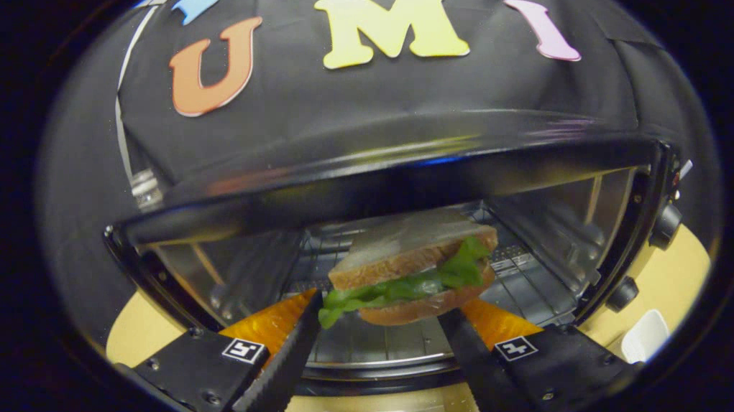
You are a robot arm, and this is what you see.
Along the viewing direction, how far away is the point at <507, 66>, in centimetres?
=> 37.3 cm.
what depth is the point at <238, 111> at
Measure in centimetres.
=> 41.4 cm.
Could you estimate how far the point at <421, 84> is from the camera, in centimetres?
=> 41.9 cm.
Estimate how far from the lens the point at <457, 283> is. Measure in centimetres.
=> 9.4 cm.
